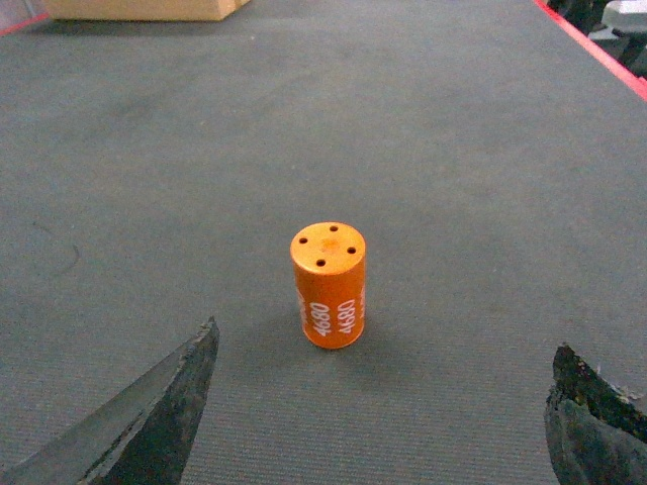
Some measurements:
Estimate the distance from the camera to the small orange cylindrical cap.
Roughly 238 mm from the viewpoint.

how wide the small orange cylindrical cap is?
roughly 42 mm

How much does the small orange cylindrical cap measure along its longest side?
Maybe 86 mm.

